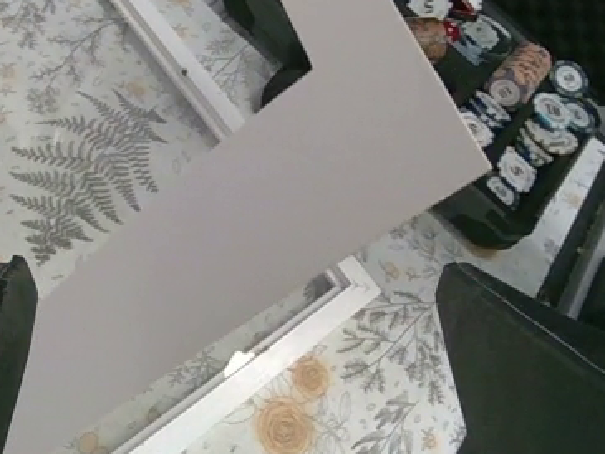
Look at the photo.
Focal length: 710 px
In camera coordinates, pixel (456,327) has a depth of 0.142 m.
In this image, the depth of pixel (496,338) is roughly 0.119 m.
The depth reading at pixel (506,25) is 0.697 m.
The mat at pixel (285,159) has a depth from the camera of 0.191 m.
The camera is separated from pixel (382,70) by 0.181 m.
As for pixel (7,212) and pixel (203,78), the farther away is pixel (203,78).
